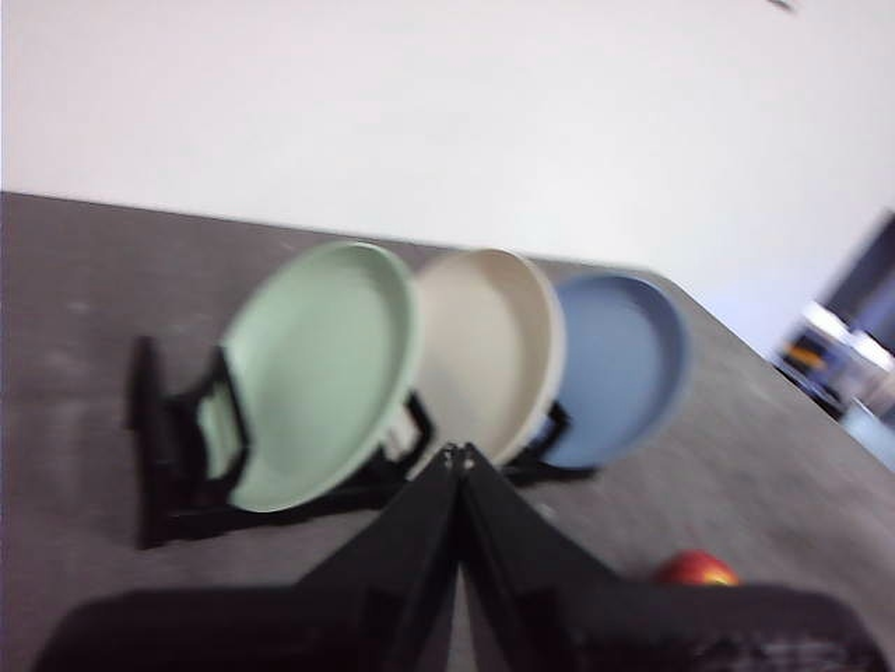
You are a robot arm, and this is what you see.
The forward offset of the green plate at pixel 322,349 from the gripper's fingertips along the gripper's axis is 32 centimetres.
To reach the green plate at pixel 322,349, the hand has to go left.
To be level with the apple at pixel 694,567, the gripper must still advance 28 centimetres.
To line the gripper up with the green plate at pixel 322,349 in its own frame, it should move 10 centimetres left and 10 centimetres down.
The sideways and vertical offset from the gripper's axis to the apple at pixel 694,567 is 18 centimetres right and 26 centimetres down.
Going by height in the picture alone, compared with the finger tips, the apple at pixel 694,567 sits lower.
